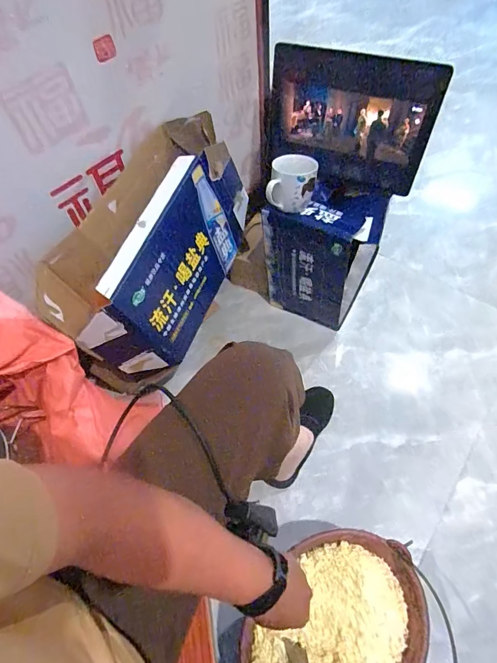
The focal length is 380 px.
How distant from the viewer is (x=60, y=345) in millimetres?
584

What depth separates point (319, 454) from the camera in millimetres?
800

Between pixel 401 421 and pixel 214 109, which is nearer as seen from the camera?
pixel 214 109

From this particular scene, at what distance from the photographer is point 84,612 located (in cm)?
30.7

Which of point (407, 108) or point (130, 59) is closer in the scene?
point (130, 59)

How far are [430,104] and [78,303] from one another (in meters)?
0.693

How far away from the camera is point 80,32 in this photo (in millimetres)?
506

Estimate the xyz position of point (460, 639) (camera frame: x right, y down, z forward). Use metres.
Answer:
(0.350, 0.509, 0.623)

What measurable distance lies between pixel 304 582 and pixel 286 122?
2.613 feet

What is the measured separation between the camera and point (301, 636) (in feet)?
1.814

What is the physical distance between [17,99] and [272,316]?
2.273ft

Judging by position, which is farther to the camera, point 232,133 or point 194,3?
point 232,133

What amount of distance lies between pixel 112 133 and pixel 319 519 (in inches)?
31.40

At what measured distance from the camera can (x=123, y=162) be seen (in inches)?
25.61

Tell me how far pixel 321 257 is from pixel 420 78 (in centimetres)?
33.7

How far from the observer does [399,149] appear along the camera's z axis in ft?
2.362

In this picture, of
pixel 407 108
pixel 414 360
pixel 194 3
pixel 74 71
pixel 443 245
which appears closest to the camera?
pixel 74 71

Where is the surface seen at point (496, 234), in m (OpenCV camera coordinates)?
(0.727, -0.286, 1.108)

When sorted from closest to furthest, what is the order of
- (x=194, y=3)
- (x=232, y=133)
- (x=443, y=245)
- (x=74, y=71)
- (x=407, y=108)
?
(x=74, y=71)
(x=194, y=3)
(x=407, y=108)
(x=232, y=133)
(x=443, y=245)

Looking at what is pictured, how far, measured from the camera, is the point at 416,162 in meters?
0.723

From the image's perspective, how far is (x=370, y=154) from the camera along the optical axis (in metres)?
0.747

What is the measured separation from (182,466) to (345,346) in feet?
2.121

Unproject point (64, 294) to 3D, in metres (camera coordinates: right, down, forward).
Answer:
(-0.296, -0.060, 0.606)
